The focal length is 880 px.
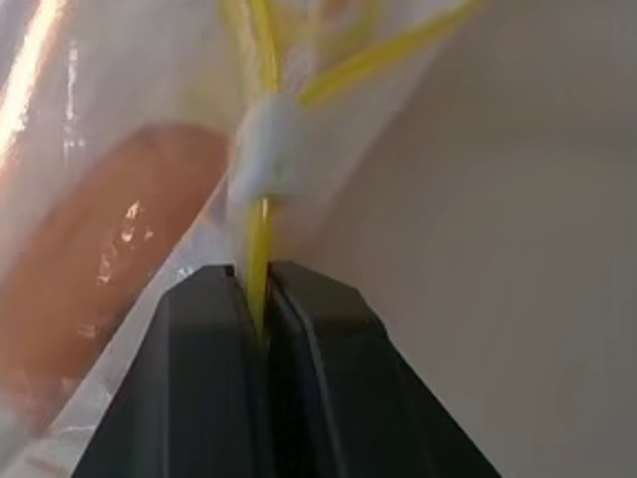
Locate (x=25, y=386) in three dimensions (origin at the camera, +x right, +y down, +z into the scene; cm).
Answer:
(-6.8, 3.5, 19.7)

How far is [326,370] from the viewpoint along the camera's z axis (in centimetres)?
7.6

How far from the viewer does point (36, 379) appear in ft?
0.641

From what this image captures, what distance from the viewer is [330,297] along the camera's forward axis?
0.087 m

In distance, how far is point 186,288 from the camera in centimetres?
8.7

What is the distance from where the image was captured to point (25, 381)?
0.647ft

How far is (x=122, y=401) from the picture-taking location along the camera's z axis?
0.245ft

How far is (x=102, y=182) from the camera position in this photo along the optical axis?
0.199m

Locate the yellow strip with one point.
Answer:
(239, 18)

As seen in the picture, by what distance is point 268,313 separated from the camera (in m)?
0.090
